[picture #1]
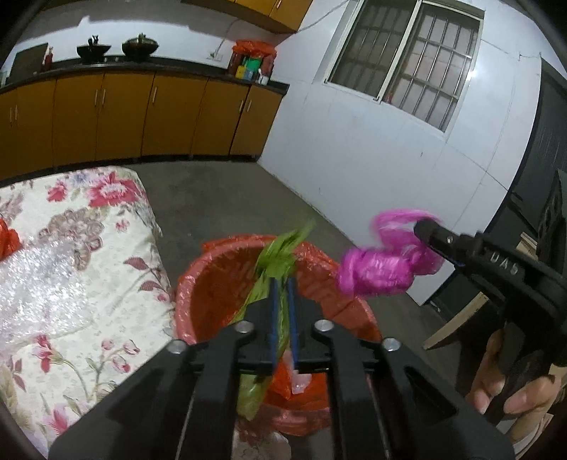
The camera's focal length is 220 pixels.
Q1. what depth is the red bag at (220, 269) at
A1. From the viewpoint of this photo, the red bag at (220, 269) is 11.4 inches away.

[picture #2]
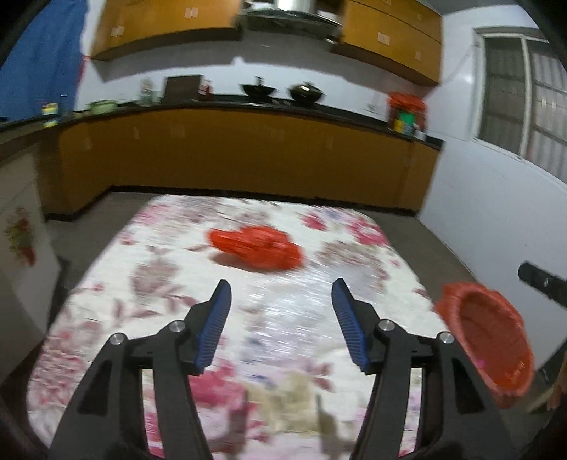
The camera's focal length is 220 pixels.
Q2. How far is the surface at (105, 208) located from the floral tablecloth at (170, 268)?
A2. Measured in 3D, the distance from the surface at (105, 208) to the floral tablecloth at (170, 268) is 65.6 inches.

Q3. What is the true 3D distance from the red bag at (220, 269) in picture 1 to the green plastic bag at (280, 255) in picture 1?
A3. Straight-line distance, the red bag at (220, 269) in picture 1 to the green plastic bag at (280, 255) in picture 1: 6.9 inches.

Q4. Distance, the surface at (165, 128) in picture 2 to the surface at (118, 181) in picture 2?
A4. In the real scene, the surface at (165, 128) in picture 2 and the surface at (118, 181) in picture 2 are separated by 27.8 inches, point to point.

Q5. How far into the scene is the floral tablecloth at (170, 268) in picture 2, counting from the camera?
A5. Looking through the camera, the floral tablecloth at (170, 268) in picture 2 is about 11.3 inches away.

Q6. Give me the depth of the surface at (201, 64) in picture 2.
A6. The depth of the surface at (201, 64) in picture 2 is 61.3 inches.

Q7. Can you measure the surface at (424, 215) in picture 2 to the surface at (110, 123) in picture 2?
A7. The Euclidean distance from the surface at (424, 215) in picture 2 to the surface at (110, 123) in picture 2 measures 121.8 inches.

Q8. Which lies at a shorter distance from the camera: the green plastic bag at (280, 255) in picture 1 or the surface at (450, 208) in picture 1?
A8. Measured from the camera, the closer of the green plastic bag at (280, 255) in picture 1 and the surface at (450, 208) in picture 1 is the green plastic bag at (280, 255) in picture 1.

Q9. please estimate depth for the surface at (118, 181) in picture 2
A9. Looking through the camera, the surface at (118, 181) in picture 2 is about 60.8 inches away.

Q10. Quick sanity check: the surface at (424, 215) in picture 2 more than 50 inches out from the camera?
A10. yes

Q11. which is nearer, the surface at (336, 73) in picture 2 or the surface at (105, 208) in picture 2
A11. Of the surface at (105, 208) in picture 2 and the surface at (336, 73) in picture 2, the one nearer the lens is the surface at (105, 208) in picture 2.

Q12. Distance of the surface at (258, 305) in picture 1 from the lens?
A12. Looking through the camera, the surface at (258, 305) in picture 1 is about 3.7 inches away.

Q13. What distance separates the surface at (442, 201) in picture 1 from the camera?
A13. In camera coordinates, the surface at (442, 201) in picture 1 has a depth of 40.1 inches.

